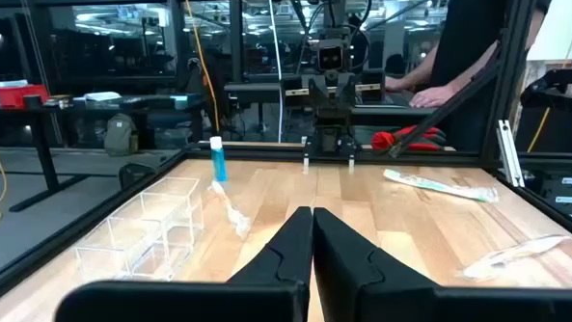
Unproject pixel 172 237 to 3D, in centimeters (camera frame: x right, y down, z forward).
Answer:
(-16.5, 11.1, 44.7)

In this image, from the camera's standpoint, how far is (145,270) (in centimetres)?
37.8

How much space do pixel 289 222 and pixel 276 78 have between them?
4.062 ft

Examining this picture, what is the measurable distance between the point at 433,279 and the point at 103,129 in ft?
14.135

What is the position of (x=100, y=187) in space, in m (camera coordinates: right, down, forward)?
(-1.694, 0.243, 2.806)

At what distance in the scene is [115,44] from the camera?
3.455 m

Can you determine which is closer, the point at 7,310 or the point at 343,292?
the point at 343,292

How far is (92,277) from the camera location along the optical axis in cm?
36.4

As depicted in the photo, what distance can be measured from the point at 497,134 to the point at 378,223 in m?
0.415

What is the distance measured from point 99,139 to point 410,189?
13.882ft

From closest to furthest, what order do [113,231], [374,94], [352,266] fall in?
1. [352,266]
2. [113,231]
3. [374,94]

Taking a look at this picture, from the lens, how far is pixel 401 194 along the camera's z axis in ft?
1.934

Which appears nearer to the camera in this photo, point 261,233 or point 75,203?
point 261,233

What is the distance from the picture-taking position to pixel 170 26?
3426 mm

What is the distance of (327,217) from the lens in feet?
0.313

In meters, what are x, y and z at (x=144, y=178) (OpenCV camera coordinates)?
(-0.286, 0.036, 0.623)

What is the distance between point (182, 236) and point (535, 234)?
51.5cm

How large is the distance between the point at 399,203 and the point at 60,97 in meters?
2.730

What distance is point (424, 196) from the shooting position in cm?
58.4

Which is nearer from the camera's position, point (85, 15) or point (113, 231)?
point (113, 231)

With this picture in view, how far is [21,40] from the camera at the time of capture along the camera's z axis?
11.238 feet

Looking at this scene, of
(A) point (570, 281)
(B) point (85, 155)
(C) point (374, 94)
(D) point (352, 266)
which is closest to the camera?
(D) point (352, 266)

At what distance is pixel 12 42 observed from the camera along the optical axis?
3.433 metres
